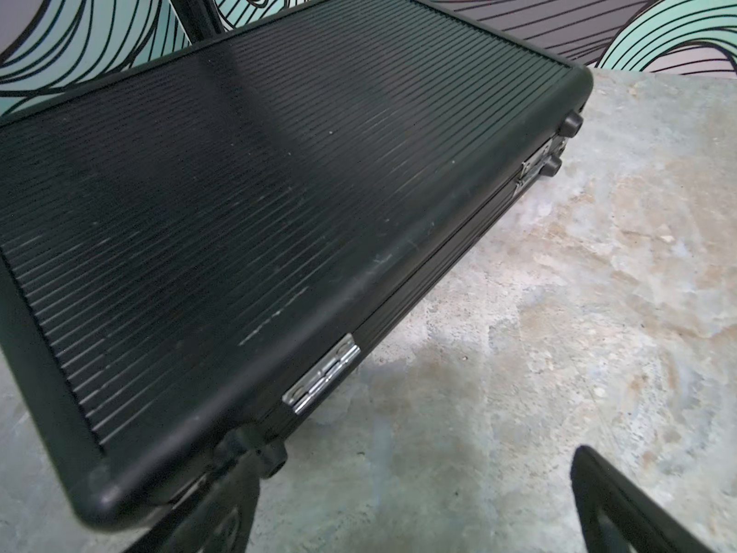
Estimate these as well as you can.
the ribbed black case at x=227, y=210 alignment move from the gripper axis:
3.3 inches left, 2.1 inches up
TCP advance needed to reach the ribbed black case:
2.9 inches
